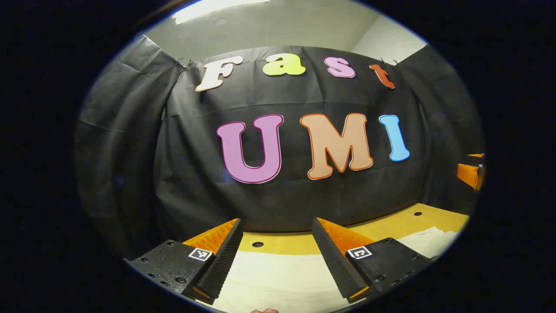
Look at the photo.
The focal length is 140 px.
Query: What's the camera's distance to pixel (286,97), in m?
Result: About 0.528 m.
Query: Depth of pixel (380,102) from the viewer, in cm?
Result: It's roughly 51.6 cm from the lens.
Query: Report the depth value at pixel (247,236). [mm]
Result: Approximately 591 mm.
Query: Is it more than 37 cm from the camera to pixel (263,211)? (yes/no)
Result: Yes
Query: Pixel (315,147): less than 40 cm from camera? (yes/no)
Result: No
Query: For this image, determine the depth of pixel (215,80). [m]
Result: Maybe 0.563 m.
